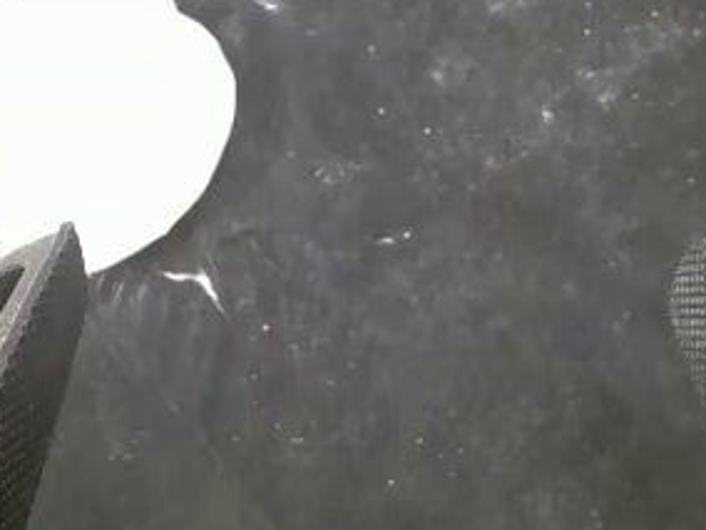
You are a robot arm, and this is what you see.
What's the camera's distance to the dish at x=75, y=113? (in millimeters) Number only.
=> 246
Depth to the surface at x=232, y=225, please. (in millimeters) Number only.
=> 255
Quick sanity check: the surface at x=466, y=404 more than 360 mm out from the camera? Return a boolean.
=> false
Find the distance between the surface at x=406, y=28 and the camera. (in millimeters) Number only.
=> 265
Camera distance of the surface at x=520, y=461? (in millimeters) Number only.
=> 207
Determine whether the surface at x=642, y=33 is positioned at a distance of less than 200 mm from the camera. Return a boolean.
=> false
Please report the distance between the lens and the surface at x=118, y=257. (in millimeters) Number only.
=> 260
